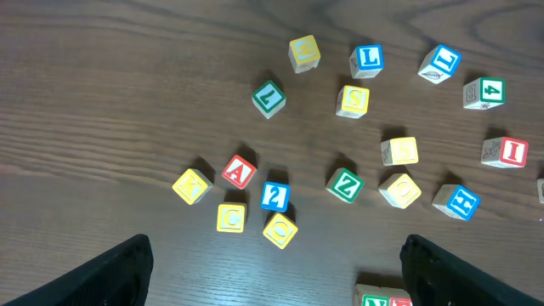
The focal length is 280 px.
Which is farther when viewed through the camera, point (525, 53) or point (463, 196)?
point (525, 53)

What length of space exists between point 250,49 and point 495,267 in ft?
1.34

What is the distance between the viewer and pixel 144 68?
1.166 feet

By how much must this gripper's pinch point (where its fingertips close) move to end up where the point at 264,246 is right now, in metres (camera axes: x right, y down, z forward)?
(-0.010, 0.079, 0.240)

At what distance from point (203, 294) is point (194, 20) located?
0.35 m

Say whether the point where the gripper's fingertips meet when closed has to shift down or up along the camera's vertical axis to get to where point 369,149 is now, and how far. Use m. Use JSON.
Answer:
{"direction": "up", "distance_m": 0.039}

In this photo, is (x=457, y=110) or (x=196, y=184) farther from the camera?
(x=457, y=110)

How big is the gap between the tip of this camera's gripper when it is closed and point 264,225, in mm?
249

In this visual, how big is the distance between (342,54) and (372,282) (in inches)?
11.32

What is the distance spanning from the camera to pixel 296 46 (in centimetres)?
32.7

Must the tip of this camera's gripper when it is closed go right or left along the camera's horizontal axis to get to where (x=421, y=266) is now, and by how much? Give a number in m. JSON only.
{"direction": "right", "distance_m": 0.046}

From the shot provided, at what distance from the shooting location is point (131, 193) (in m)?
0.34

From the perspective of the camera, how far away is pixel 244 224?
1.106ft

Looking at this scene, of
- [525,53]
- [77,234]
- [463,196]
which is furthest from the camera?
[525,53]

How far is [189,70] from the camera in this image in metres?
0.35

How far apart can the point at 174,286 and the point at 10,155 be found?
264 millimetres

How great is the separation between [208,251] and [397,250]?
23.0cm

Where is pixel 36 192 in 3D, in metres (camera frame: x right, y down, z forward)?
(-0.295, 0.049, 0.340)

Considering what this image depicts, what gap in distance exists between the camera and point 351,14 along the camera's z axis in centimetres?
36.3

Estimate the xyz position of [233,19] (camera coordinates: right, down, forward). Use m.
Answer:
(-0.053, -0.177, 0.362)

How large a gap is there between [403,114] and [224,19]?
26.2 cm

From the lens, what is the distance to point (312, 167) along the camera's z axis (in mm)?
345

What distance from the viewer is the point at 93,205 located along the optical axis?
0.34 m

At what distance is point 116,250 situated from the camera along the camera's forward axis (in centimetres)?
7.9

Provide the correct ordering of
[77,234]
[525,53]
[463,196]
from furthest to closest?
[525,53] → [77,234] → [463,196]

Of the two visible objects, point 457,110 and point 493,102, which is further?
point 457,110

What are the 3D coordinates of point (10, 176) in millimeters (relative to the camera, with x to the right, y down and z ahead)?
(-329, 29, 342)
